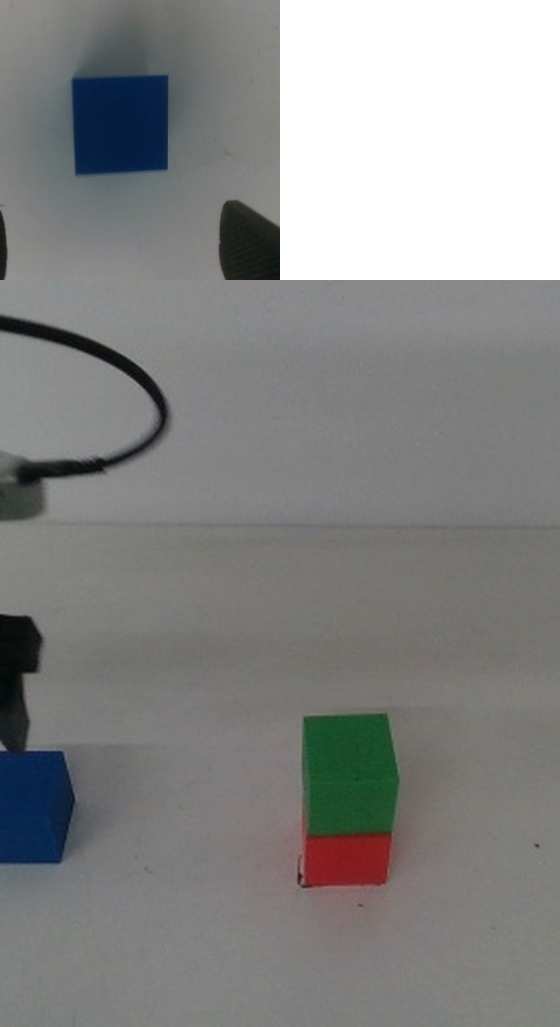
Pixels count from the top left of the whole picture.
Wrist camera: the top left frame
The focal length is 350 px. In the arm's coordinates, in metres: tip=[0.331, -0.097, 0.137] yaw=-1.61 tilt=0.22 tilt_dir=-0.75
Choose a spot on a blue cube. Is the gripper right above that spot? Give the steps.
Blue cube: pixel (120, 125)
Where the gripper would land: (88, 171)
Offset right in the picture ≈ 0.018 m
Offset up in the picture ≈ 0.025 m
Picture right, in the arm's axes = (cos(yaw), sin(yaw)) = (cos(-1.61), sin(-1.61)) = (-0.039, -0.999)
Picture up, in the arm's axes = (-sin(yaw), cos(yaw)) = (0.999, -0.039)
Move = offset right × picture right + offset up × picture up = 0.018 × (-0.039, -0.999) + 0.025 × (0.999, -0.039) = (0.024, -0.019) m
Goal = tip + move = (0.331, -0.097) + (0.024, -0.019) = (0.355, -0.116) m
Length of the move = √(0.024² + (-0.019)²) = 0.031 m
Lined up (within 0.02 m)? 0.031 ≥ 0.02, so no
